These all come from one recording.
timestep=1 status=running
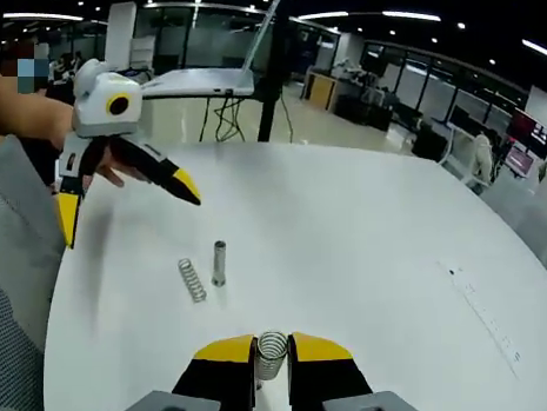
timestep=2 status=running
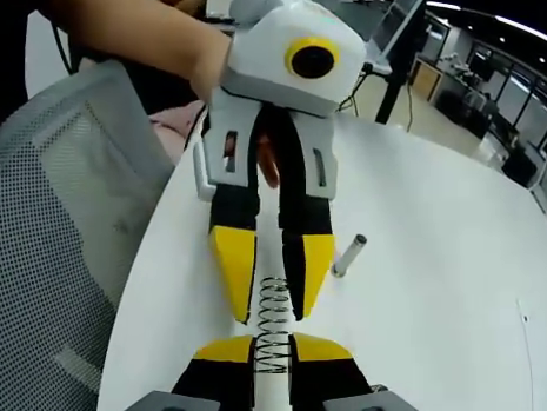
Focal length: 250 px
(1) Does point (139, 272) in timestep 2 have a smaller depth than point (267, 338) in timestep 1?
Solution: nope
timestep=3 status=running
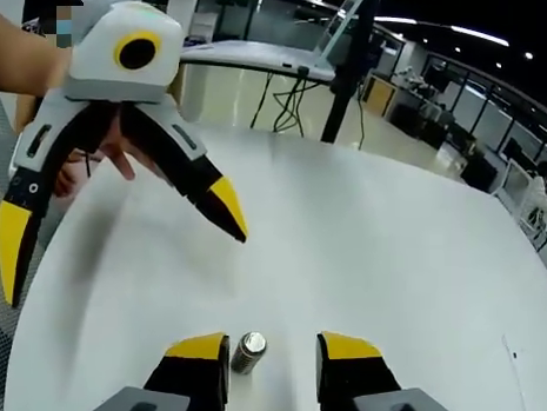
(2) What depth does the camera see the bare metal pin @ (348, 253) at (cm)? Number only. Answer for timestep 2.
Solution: 21.8
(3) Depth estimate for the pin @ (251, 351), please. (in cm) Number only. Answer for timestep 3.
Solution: 11.6
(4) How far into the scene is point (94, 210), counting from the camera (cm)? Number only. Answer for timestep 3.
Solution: 22.5
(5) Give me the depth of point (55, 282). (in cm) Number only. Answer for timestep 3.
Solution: 14.9
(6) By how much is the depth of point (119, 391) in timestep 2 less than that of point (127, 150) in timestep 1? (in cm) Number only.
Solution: 12.4
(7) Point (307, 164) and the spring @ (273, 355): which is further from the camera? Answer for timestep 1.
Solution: point (307, 164)
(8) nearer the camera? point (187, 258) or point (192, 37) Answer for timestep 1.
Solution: point (187, 258)
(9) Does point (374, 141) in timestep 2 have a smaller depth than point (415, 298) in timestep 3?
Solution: nope
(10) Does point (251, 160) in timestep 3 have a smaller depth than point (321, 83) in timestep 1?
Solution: yep
